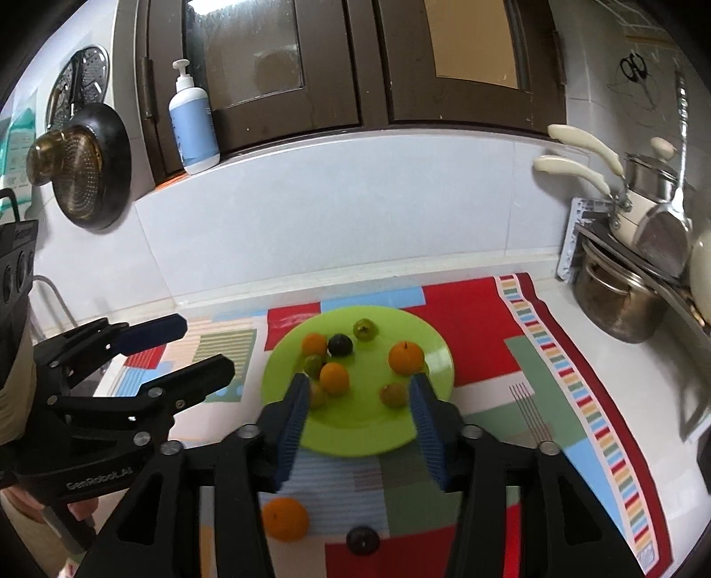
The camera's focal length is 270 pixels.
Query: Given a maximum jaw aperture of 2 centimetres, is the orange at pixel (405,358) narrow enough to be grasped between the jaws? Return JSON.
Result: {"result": false}
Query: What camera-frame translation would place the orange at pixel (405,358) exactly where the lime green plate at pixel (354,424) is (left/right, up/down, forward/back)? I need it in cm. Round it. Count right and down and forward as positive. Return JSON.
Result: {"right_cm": -6, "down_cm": 6, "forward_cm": -3}
